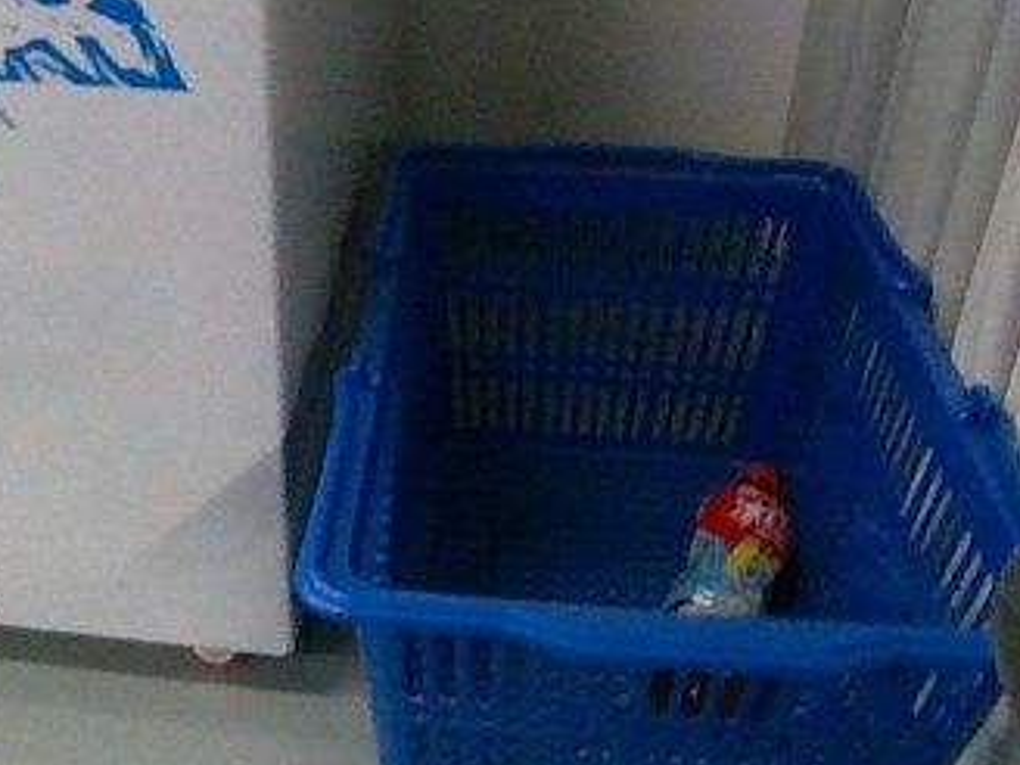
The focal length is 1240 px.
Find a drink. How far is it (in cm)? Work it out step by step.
Position in the image: (735, 539)
Edge pixels: (695, 530), (784, 558)
Size in the image = sqrt((784 - 695)**2 + (558 - 530)**2) = 93 px
Physical size ~ 5.9 cm
Distance = focal length * physical size / size in the image = 1240 * 5.9 / 93 = 78.7 cm
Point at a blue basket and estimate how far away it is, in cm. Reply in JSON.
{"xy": [626, 716], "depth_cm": 60.0}
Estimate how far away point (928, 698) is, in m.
0.552
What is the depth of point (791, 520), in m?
0.842
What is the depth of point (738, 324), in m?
0.900
